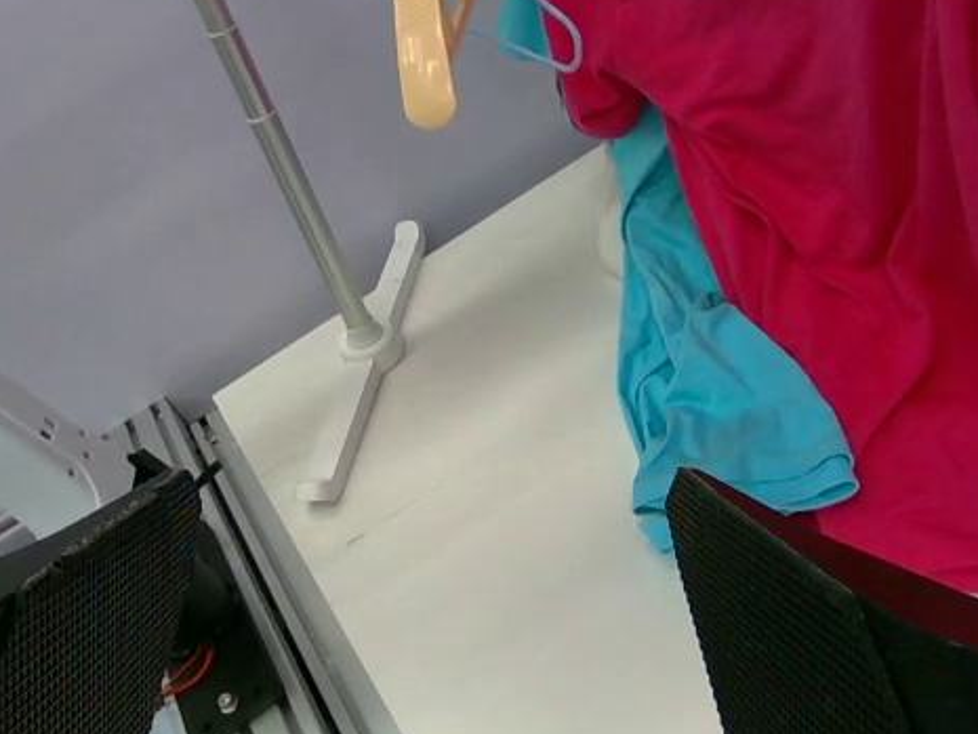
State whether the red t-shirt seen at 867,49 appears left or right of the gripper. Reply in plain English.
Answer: Right for the red t-shirt seen at 867,49.
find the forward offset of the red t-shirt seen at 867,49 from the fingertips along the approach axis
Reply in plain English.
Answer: 350 mm.
